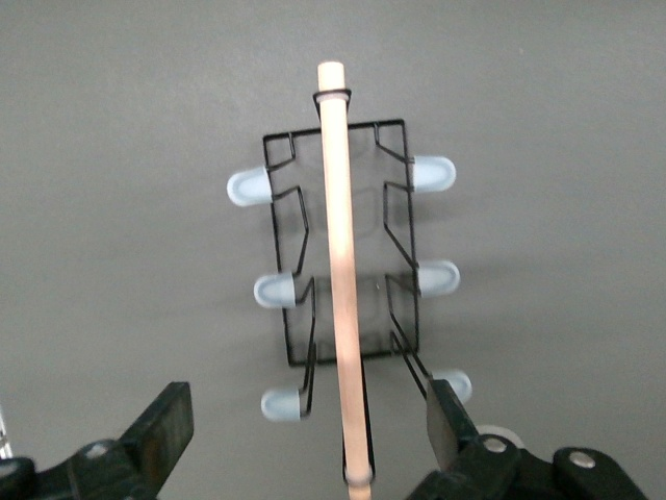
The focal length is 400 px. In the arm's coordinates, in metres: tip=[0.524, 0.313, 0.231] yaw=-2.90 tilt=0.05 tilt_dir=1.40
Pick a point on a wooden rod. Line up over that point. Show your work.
Wooden rod: at (331, 72)
Where the gripper would land: (330, 287)
Error right in the picture ~ 0.010 m
Error up in the picture ~ 0.145 m
Picture right, in the arm's axes = (cos(yaw), sin(yaw)) = (cos(-2.90), sin(-2.90)) = (-0.971, -0.239)
Picture up, in the arm's axes = (-sin(yaw), cos(yaw)) = (0.239, -0.971)
Move = error right * picture right + error up * picture up = 0.010 * (-0.971, -0.239) + 0.145 * (0.239, -0.971) = (0.025, -0.143) m
Goal = tip + move = (0.524, 0.313) + (0.025, -0.143) = (0.549, 0.170) m
Length of the move = sqrt(0.025**2 + (-0.143)**2) = 0.145 m
Already lined up (within 0.02 m)? 0.145 >= 0.02, so no
